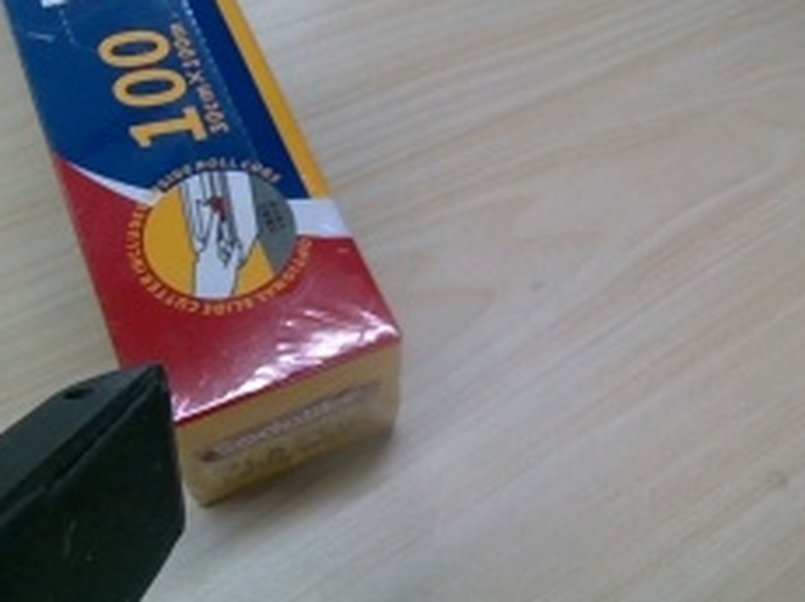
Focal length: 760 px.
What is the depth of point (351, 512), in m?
0.185
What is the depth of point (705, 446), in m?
0.205
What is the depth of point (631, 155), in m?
0.247
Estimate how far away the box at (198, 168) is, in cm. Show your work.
Physical span ≈ 5.0 cm
Edge pixels: (79, 226), (293, 122)
Apparent span = sqrt((293 - 79)^2 + (226 - 122)^2) = 238 px
Depth = focal length * physical span / apparent span = 760 * 5.0 / 238 = 16.0 cm
